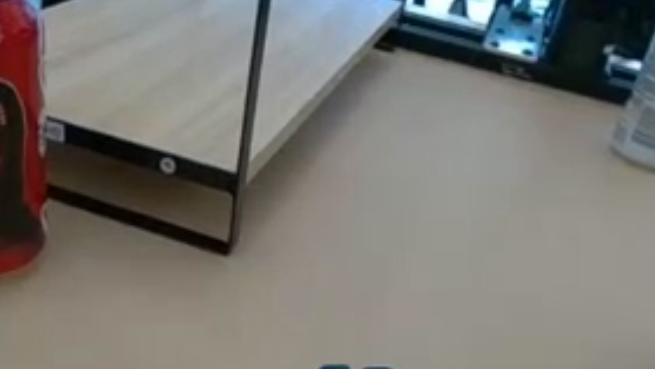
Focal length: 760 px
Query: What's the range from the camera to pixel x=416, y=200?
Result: Around 46.6 cm.
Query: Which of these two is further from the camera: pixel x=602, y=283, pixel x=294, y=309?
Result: Pixel x=602, y=283, I'd say.
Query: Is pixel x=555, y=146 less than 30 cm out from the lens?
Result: Nope.
